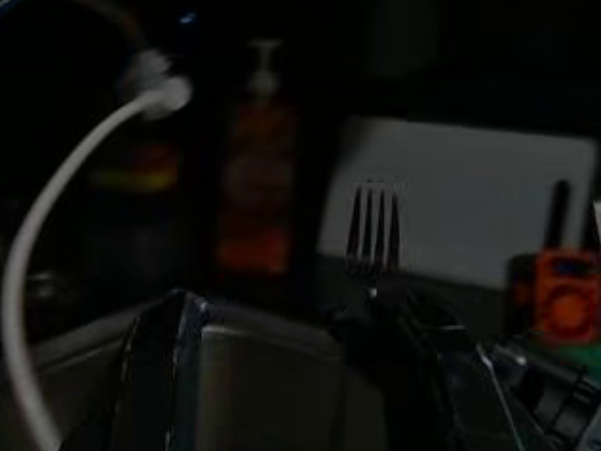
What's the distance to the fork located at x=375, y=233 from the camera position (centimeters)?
roughly 101.4 centimeters
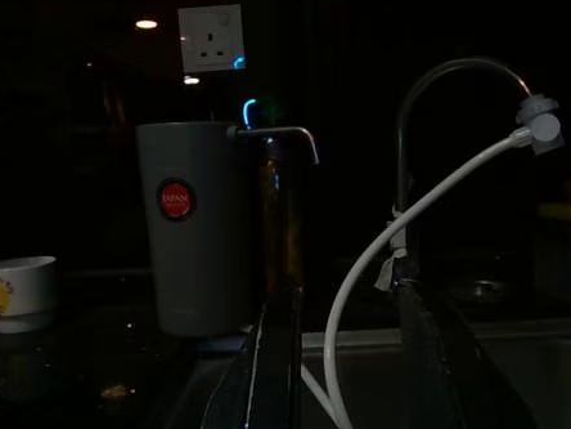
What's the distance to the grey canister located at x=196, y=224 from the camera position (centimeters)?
roughly 58.0 centimeters
